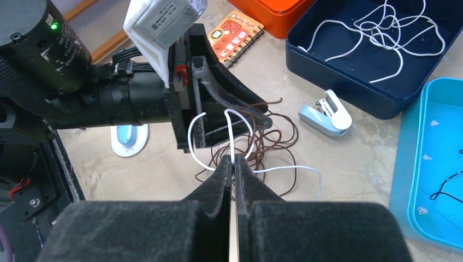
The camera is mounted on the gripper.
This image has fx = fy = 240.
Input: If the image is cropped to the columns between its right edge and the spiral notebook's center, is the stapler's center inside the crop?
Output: yes
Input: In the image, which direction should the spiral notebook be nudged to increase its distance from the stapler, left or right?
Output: left
